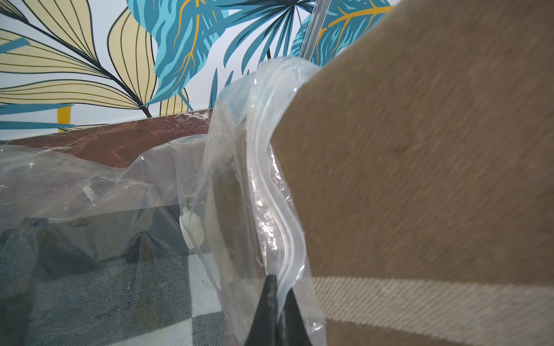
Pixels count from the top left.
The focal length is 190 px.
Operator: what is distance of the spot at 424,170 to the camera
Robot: 0.063 meters or so.
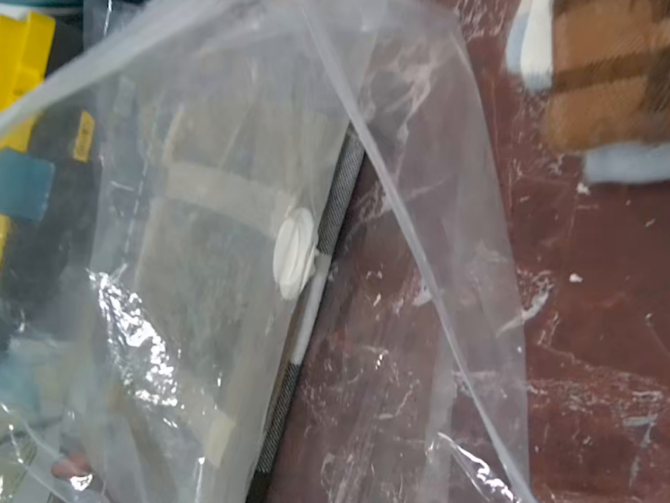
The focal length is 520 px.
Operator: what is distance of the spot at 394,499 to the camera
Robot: 0.292 meters or so.
